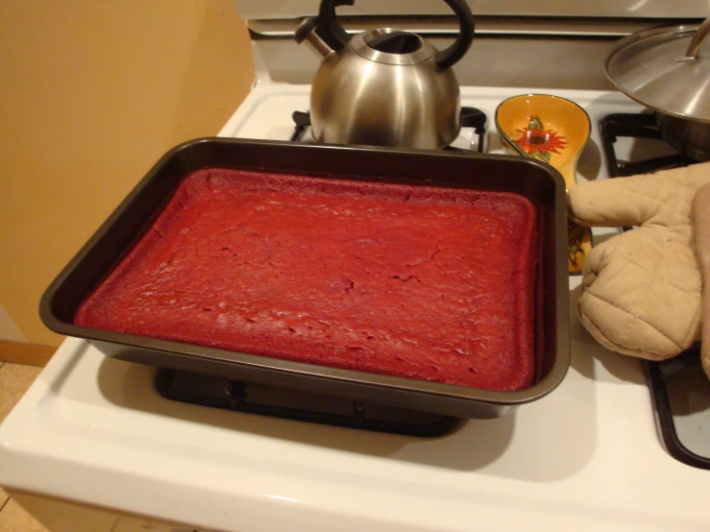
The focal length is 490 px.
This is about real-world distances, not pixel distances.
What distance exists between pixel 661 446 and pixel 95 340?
58cm

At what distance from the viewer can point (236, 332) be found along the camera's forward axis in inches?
21.4

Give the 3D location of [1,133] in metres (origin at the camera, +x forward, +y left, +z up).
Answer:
(1.37, 0.99, 0.37)

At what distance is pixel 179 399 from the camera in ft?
1.81

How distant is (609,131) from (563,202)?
13.8 inches

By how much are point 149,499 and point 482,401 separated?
341 mm

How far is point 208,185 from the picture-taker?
2.43ft

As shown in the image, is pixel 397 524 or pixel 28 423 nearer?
pixel 397 524

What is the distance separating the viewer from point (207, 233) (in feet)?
2.19

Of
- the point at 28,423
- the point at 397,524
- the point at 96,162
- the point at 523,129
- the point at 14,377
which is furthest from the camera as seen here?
the point at 14,377

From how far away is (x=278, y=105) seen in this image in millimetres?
981

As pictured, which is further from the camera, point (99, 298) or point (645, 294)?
point (99, 298)

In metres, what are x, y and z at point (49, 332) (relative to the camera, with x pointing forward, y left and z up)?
(1.88, 1.18, -0.26)

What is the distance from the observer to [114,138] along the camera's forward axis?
1390mm

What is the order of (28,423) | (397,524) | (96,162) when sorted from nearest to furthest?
1. (397,524)
2. (28,423)
3. (96,162)

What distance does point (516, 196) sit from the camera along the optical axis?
0.67 m

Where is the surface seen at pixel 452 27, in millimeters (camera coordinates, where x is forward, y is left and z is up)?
(909, -184, 447)

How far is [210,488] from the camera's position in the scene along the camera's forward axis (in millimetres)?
479

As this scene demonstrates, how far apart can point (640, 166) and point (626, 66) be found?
0.16m

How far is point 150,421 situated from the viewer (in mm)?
539

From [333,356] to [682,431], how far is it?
37cm

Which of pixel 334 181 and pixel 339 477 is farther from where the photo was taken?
pixel 334 181

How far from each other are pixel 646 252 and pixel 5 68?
4.87ft
